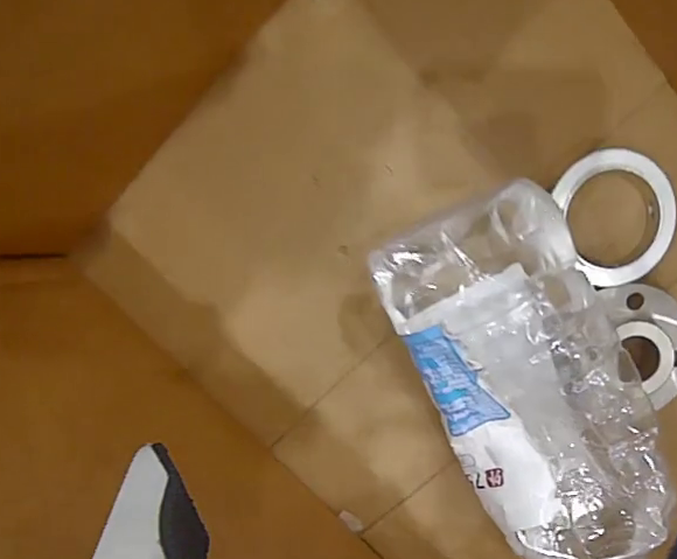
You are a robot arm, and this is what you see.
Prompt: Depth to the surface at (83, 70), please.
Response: 194mm.

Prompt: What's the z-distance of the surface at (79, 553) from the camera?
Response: 160mm.

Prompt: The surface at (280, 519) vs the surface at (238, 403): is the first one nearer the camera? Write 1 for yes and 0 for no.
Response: 1

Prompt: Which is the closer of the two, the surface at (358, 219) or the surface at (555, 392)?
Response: The surface at (555, 392).

